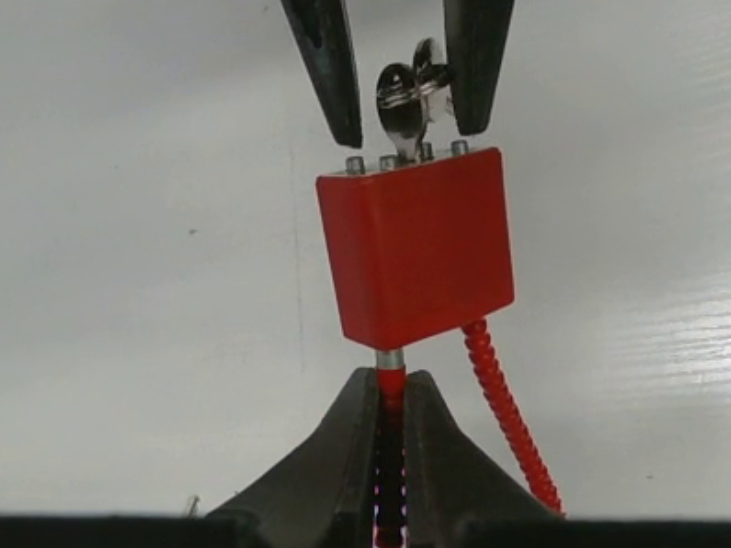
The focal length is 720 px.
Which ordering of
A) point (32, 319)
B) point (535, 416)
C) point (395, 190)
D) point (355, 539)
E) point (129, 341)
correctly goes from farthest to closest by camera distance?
1. point (32, 319)
2. point (129, 341)
3. point (535, 416)
4. point (395, 190)
5. point (355, 539)

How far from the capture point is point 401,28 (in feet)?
1.015

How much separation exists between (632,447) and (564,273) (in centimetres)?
6.7

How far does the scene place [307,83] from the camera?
12.80 inches

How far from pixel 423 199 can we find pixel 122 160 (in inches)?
10.95

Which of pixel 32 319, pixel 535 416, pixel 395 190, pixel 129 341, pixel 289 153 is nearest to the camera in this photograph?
pixel 395 190

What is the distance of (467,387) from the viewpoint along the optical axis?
270 mm

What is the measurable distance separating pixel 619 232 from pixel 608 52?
71 mm

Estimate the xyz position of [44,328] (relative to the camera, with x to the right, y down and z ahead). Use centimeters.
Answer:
(-16.2, 2.8, 36.8)

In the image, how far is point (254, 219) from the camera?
0.325 meters

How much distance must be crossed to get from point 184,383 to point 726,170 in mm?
240

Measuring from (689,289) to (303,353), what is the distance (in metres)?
0.154

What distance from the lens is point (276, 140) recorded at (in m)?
0.327

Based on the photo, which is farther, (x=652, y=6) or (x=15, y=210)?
(x=15, y=210)

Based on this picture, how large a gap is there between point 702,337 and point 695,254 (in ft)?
0.095

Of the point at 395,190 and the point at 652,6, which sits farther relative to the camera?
the point at 652,6

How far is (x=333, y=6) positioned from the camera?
0.349 feet

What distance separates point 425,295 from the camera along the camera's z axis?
4.94 inches

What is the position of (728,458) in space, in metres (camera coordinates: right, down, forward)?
(0.121, 0.061, 0.228)

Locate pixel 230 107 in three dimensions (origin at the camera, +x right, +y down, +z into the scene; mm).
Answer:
(-63, -78, 341)

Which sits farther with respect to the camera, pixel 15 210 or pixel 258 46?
pixel 15 210

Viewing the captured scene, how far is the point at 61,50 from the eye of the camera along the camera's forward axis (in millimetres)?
398

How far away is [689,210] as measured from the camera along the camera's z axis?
9.74 inches
